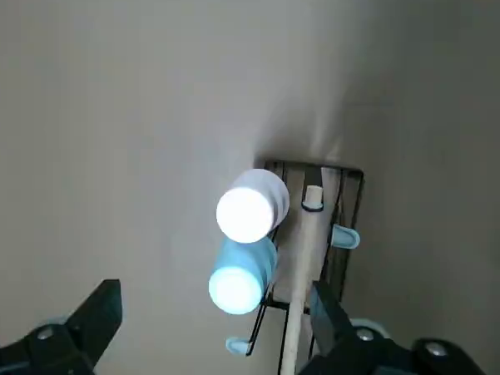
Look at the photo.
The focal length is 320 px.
what's the in-plane offset to the small white plastic cup at column 253, row 208 from the tool tip's line
No need to be exact. Reply in plain English.
Jog 23 mm to the right and 4 mm up.
Which way should I jog the tool to line it up with the light blue cup at column 242, row 274, left or right? Reply in plain English.
Easy: right.
What advance is still needed to bring the fingertips level with the small white plastic cup at column 253, row 208? No need to be exact. Reply in plain English.
155 mm in the pointing direction.
Tool tip moves 200 mm along its heading. Still short of the light blue cup at column 242, row 274 afterwards? Return a boolean.
false
